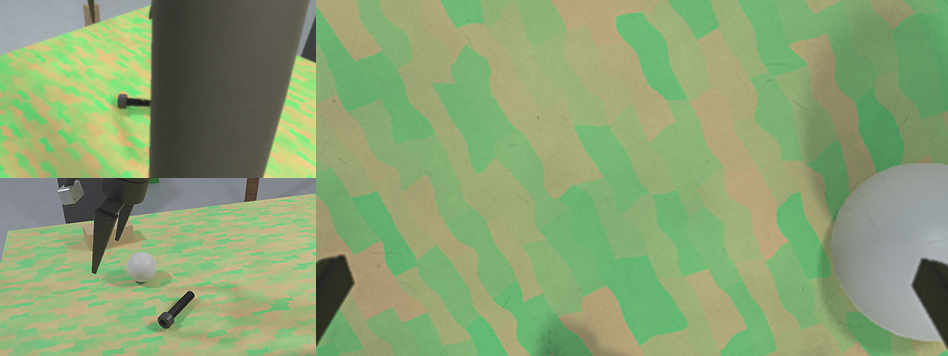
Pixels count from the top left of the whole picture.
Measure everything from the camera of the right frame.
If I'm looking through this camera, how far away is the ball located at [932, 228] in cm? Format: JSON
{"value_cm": 15.5}
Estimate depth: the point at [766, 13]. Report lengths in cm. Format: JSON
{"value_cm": 19.0}
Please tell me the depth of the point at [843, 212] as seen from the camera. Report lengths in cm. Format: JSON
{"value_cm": 18.1}
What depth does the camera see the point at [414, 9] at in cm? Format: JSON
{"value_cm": 19.4}
